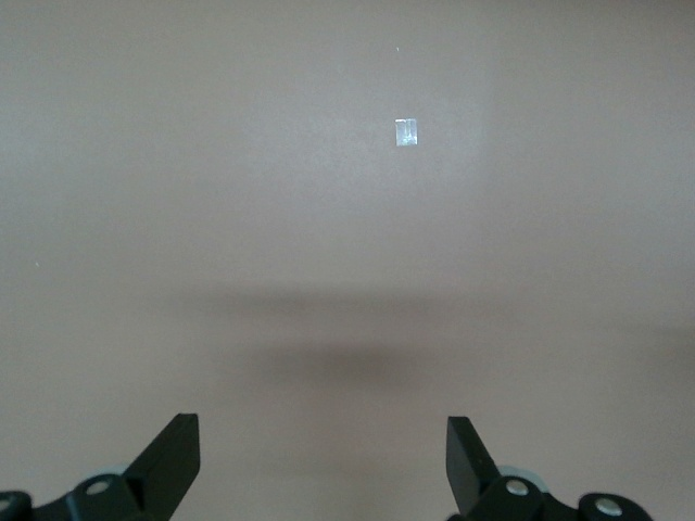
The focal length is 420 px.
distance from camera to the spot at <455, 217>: 50.5 cm
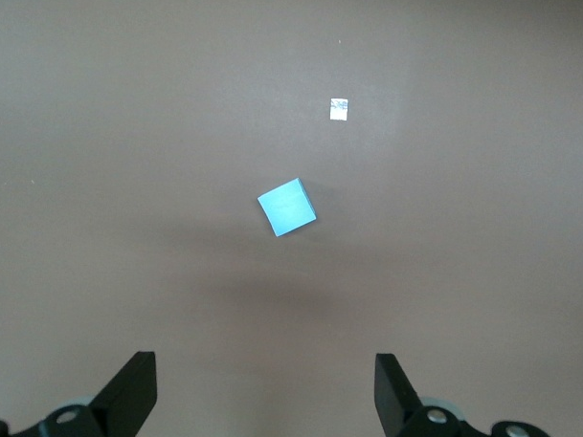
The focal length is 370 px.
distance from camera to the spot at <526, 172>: 54.8 cm
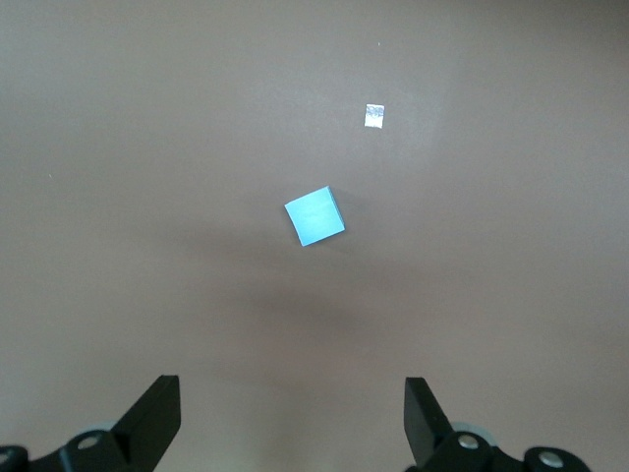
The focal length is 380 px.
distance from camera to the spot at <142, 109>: 53.3 cm
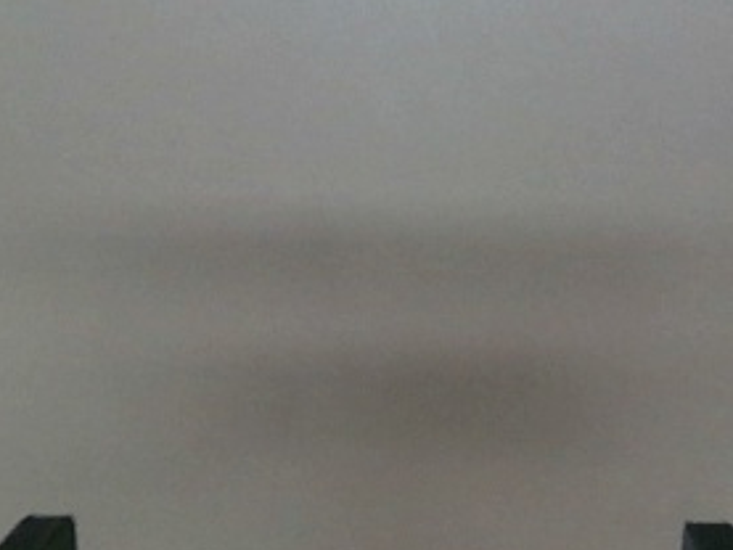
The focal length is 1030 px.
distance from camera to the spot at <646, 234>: 51.3 cm
